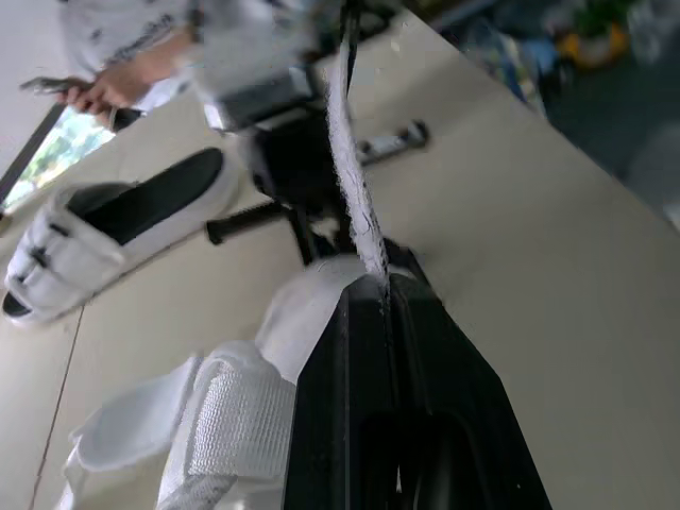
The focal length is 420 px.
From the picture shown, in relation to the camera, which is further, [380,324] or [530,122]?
[530,122]

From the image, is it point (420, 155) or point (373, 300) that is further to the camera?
point (420, 155)

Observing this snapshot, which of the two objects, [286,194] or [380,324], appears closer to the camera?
[380,324]

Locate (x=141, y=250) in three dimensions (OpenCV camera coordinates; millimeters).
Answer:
(-180, -6, 377)

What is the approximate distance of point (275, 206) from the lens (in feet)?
0.736

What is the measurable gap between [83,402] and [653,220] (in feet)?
1.275

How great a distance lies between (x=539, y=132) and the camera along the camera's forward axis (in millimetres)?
258

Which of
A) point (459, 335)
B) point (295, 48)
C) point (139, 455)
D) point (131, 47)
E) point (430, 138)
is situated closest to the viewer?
point (459, 335)

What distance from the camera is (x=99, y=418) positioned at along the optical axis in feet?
0.834

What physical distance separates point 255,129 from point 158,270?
24.7cm

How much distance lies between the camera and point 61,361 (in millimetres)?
364

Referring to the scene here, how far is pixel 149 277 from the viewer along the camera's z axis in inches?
15.04

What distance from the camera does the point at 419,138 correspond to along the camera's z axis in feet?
1.017

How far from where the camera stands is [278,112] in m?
0.182

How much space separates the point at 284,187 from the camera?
187mm

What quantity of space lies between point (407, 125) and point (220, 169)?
0.556 ft

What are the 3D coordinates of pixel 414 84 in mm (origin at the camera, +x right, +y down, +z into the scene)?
(66, -154, 369)

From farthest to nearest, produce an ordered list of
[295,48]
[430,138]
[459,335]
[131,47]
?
1. [131,47]
2. [430,138]
3. [295,48]
4. [459,335]

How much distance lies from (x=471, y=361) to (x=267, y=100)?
149mm

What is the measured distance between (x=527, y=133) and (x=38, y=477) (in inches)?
15.98

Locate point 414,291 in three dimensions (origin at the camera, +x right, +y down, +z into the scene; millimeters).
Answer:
(14, 7, 80)

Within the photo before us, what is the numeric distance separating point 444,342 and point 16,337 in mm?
513

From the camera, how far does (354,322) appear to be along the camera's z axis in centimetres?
7.2
